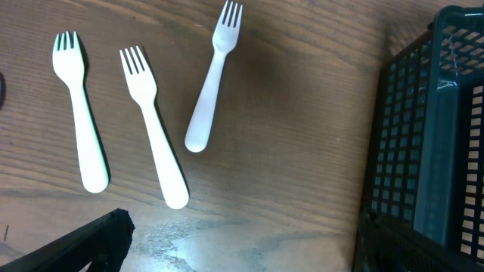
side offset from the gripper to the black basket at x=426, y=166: right: 14.0 cm
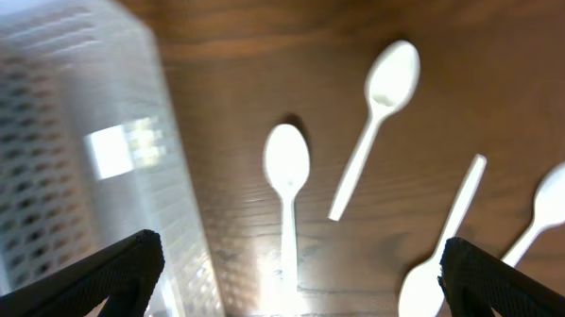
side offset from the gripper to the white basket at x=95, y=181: left: 19.8 cm
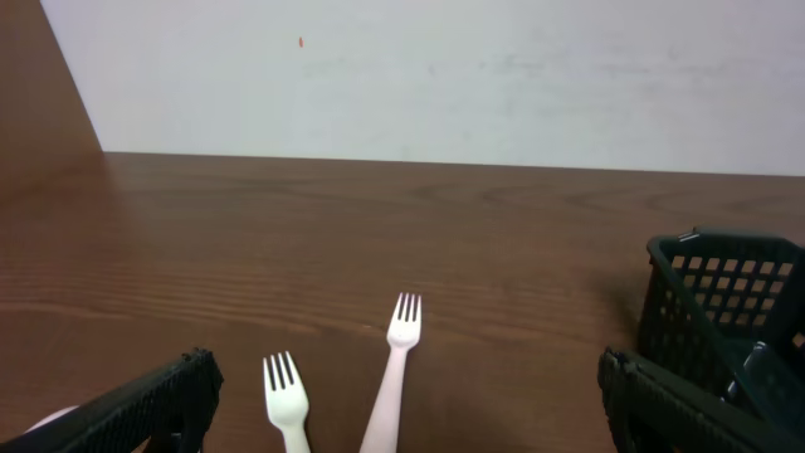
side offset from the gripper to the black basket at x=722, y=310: right: 23.9 cm
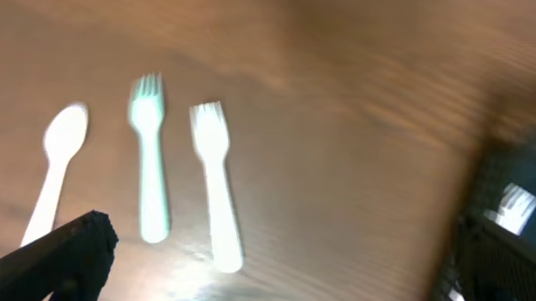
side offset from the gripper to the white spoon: left: 21.0 cm
